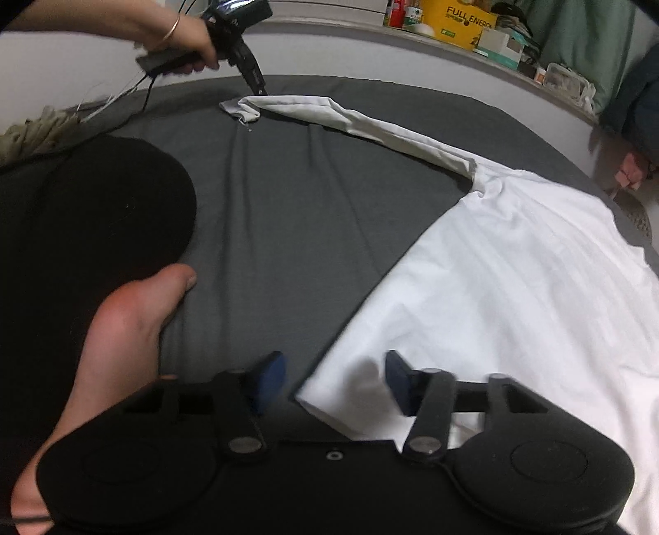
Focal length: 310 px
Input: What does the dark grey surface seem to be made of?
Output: Woven fabric
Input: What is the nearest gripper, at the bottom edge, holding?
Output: It doesn't seem to be holding anything, as its jaws are apart with nothing gripped between them.
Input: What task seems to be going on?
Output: Spreading out or folding clothing
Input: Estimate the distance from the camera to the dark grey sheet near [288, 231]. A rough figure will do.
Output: Depth: 23 centimeters.
